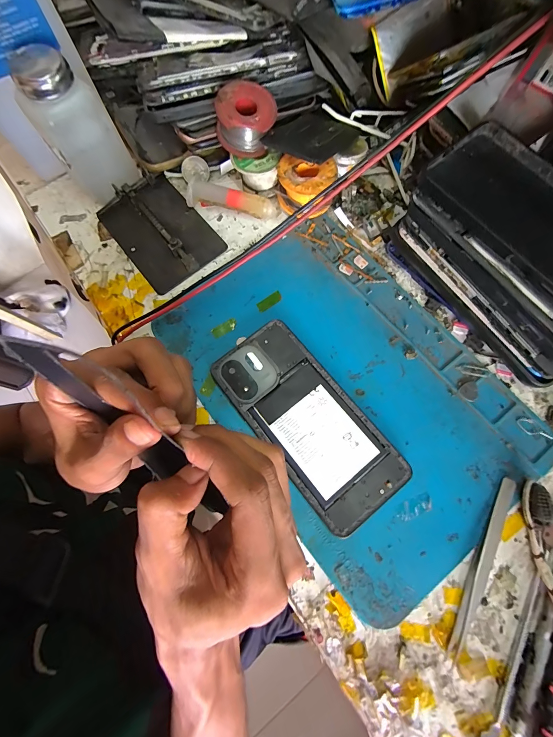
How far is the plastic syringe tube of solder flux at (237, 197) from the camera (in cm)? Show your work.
Opposite edges: (186, 191), (276, 208)
Real size across the view ≈ 8.7 cm
Apparent size = √((276 - 186)² + (208 - 191)²) = 92 px
Focal length ≈ 310 px
Distance from the camera = focal length · real size / apparent size = 310 · 8.7 / 92 = 29.3 cm
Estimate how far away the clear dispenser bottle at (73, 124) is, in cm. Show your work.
Opposite edges: (19, 48), (121, 189)
Real size across the view ≈ 15.4 cm
Apparent size = √((121 - 19)² + (189 - 48)²) = 174 px
Distance from the camera = focal length · real size / apparent size = 310 · 15.4 / 174 = 27.4 cm
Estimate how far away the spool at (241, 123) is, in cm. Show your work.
Opposite edges: (246, 80), (246, 158)
Real size across the view ≈ 7.0 cm
Apparent size = 158 - 80 = 78 px
Distance from the camera = focal length · real size / apparent size = 310 · 7.0 / 78 = 27.8 cm
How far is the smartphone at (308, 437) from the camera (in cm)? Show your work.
Opposite edges: (236, 346), (379, 508)
Real size across the view ≈ 16.9 cm
Apparent size = √((379 - 236)² + (508 - 346)²) = 216 px
Distance from the camera = focal length · real size / apparent size = 310 · 16.9 / 216 = 24.3 cm
